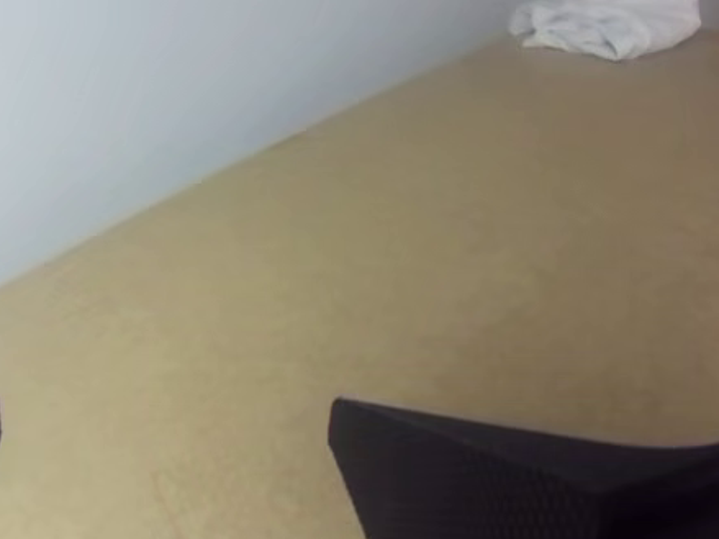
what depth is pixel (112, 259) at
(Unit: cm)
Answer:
43.0cm
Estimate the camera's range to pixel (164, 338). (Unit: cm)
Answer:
32.9cm
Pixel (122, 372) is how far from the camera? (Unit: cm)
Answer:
30.8cm
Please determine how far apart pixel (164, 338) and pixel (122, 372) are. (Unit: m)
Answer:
0.035m
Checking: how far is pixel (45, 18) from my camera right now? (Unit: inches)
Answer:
20.2in
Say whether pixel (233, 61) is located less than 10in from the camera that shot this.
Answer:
no
